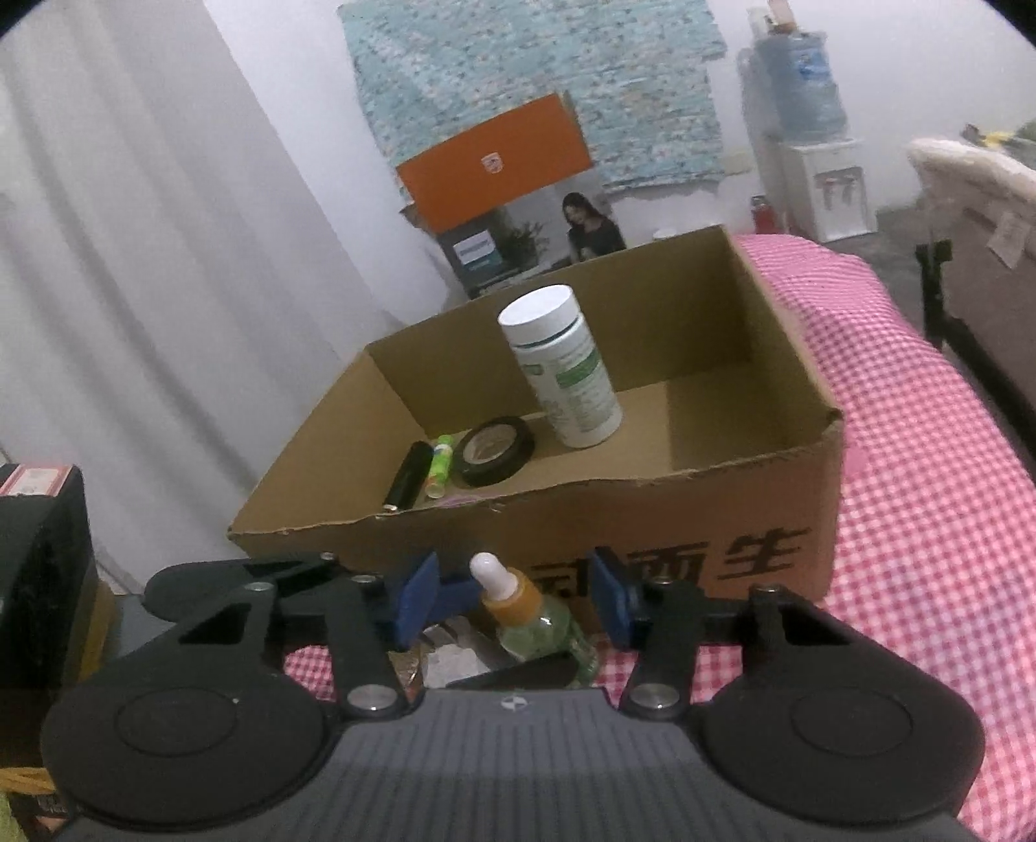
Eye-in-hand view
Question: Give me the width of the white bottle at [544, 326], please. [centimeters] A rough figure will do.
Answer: roughly 5 centimeters

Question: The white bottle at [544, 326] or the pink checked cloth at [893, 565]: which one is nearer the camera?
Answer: the pink checked cloth

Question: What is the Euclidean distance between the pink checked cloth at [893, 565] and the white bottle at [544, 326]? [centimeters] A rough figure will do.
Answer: roughly 24 centimeters

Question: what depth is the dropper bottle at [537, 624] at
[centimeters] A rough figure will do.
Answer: roughly 17 centimeters

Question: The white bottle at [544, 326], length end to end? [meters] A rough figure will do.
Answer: roughly 0.11 meters

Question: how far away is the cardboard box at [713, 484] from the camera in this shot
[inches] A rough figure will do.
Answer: roughly 6 inches

